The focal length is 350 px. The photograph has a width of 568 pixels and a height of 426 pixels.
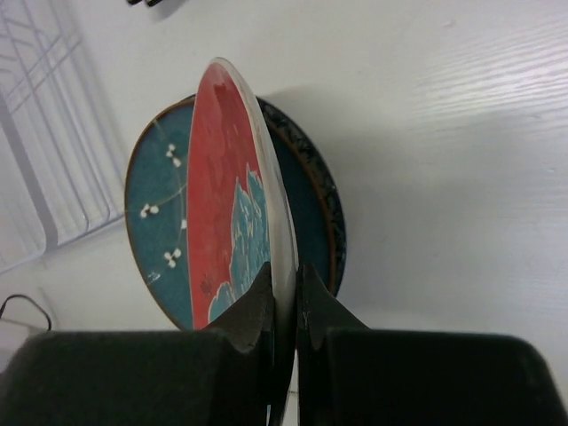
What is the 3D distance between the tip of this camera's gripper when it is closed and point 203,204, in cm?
11.9

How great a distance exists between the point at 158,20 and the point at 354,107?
0.676ft

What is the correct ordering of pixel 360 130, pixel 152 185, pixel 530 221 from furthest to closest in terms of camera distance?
pixel 152 185 → pixel 360 130 → pixel 530 221

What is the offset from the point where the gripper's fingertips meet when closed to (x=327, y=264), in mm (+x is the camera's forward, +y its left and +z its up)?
(73, -27, -8)

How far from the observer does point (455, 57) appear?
0.211 meters

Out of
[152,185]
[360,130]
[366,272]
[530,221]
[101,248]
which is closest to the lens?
[530,221]

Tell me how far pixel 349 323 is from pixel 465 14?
8.22 inches

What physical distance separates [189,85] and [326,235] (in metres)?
0.198

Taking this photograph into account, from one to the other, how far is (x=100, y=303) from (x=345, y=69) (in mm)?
438

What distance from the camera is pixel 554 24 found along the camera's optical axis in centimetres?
18.6

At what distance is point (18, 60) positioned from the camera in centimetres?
44.0

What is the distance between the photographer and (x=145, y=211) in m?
0.319

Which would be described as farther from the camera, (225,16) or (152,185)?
(152,185)

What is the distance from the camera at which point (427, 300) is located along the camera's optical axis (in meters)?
0.254

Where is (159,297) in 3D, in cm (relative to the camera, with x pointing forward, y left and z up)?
(32.8, 12.2, -7.8)

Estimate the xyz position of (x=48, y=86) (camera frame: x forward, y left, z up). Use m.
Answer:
(0.421, 0.292, 0.157)

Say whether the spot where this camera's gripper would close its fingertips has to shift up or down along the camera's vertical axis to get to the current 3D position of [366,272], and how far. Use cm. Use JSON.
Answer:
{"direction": "down", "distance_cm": 2.2}

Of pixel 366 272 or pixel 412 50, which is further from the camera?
pixel 366 272

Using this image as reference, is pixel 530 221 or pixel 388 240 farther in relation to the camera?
pixel 388 240

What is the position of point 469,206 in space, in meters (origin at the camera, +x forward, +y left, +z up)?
(0.226, -0.118, 0.006)

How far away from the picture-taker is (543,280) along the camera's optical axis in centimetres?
21.5

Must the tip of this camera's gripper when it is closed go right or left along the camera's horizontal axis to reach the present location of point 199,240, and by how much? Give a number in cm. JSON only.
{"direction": "left", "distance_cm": 6.5}

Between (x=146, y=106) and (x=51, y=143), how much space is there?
0.193 m

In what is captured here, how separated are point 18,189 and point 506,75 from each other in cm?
61.8

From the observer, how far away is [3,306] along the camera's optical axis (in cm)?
64.5

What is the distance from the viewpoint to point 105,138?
390 mm

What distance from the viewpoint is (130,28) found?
334mm
